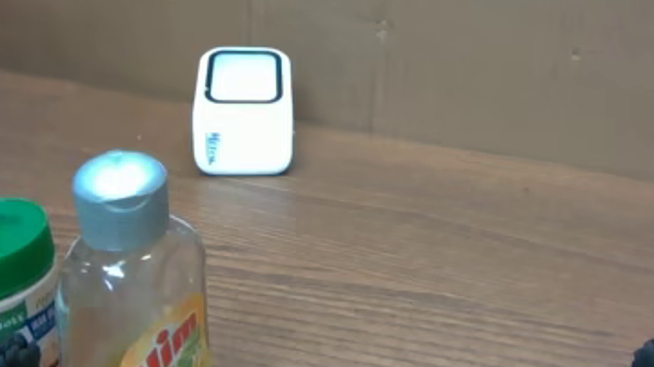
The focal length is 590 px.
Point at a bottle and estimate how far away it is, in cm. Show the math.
Location: (129, 306)
Endpoints: (60, 322), (205, 311)
Apparent size = √((205 - 60)² + (322 - 311)²) = 145 px
Physical size ≈ 5.3 cm
Depth = focal length · physical size / apparent size = 590 · 5.3 / 145 = 21.6 cm
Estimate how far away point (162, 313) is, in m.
0.217
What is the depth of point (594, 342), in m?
0.371
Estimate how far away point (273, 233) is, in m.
0.467
